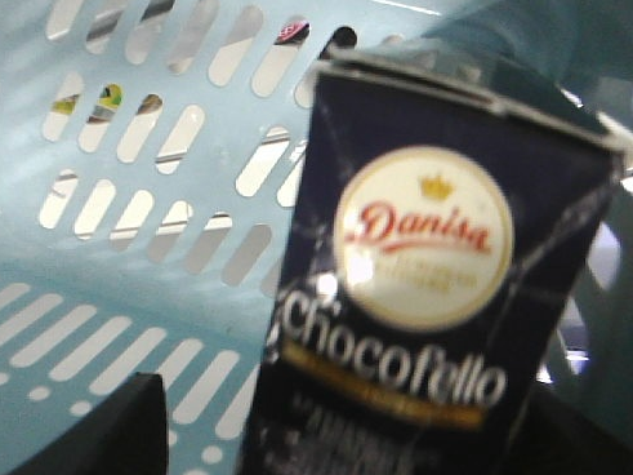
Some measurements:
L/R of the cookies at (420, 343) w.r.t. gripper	right
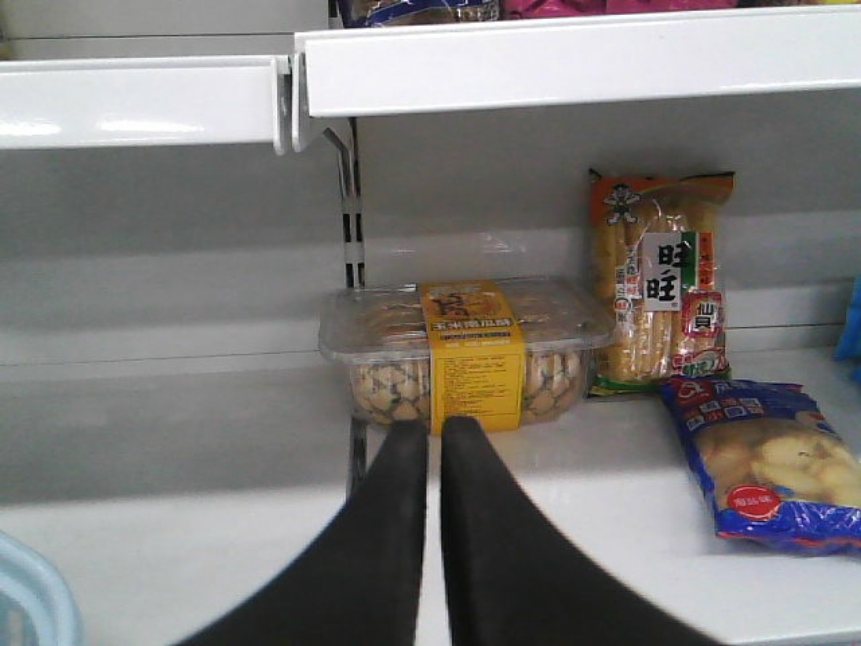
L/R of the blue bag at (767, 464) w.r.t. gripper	right
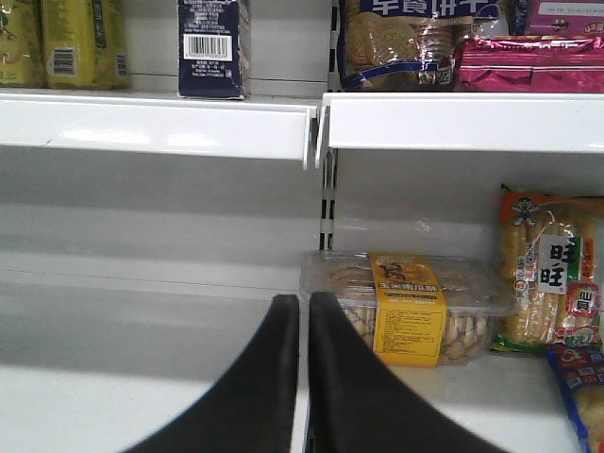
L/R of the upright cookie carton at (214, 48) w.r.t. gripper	left
